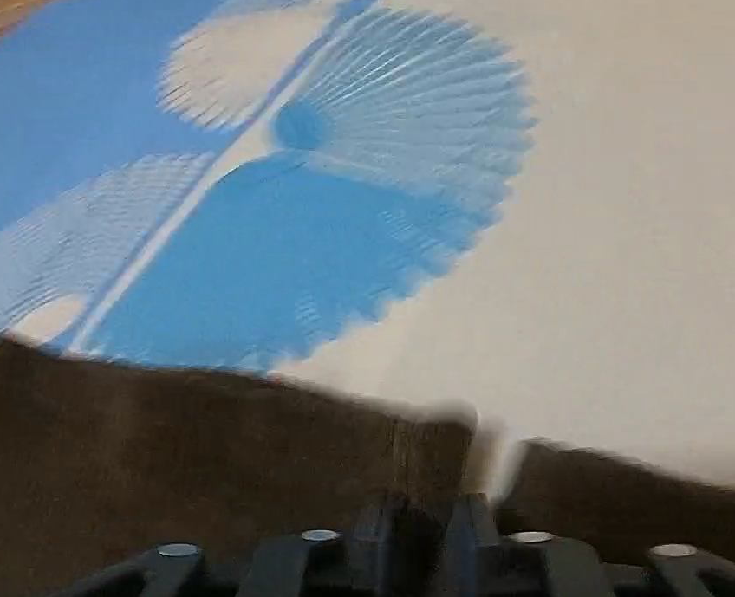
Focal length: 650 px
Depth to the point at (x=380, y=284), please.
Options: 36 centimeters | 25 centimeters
25 centimeters
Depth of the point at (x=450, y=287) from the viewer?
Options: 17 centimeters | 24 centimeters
24 centimeters
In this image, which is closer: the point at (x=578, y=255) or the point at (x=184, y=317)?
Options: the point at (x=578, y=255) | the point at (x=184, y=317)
the point at (x=578, y=255)
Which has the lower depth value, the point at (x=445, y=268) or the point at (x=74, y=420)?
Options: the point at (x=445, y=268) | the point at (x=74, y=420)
the point at (x=74, y=420)
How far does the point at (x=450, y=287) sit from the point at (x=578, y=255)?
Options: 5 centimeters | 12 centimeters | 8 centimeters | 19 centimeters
5 centimeters
